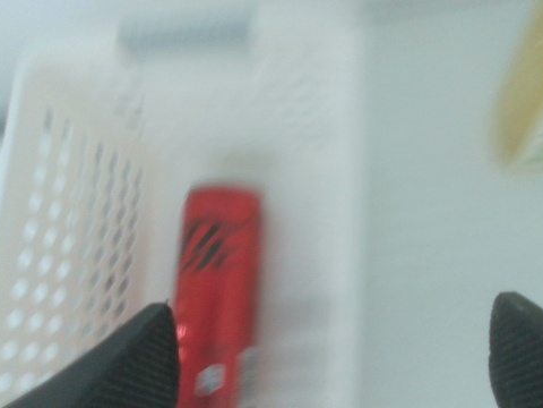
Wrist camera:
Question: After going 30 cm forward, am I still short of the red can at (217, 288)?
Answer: no

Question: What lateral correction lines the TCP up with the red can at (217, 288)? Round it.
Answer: 0.06 m to the left to line up with the red can at (217, 288).

